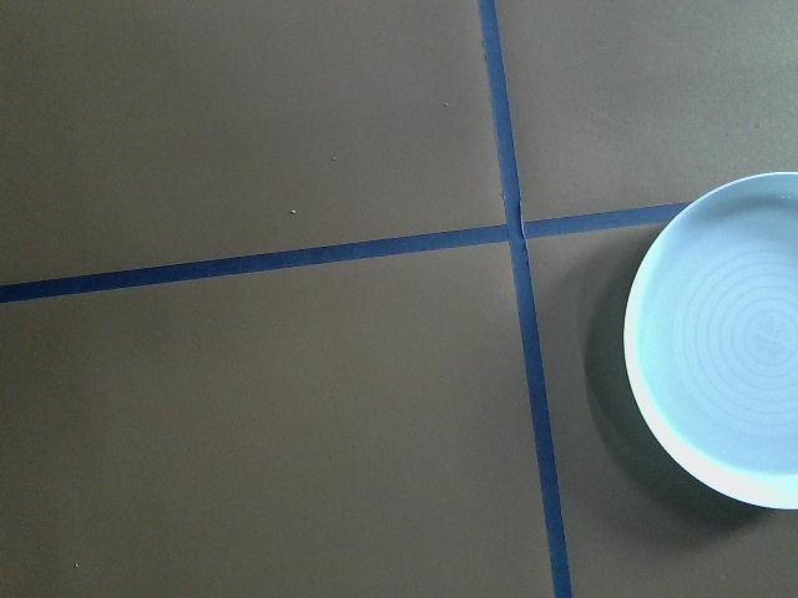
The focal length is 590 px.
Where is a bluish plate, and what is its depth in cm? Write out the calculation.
Location: (730, 355)
Edges: (710, 191), (710, 488)
Size in the image = 488 − 191 = 297 px
Physical size ≈ 16.7 cm
Depth = focal length × physical size ÷ size in the image = 590 × 16.7 ÷ 297 = 33.2 cm
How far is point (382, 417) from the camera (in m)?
0.348
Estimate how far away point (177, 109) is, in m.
0.353
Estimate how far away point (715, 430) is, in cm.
34.0
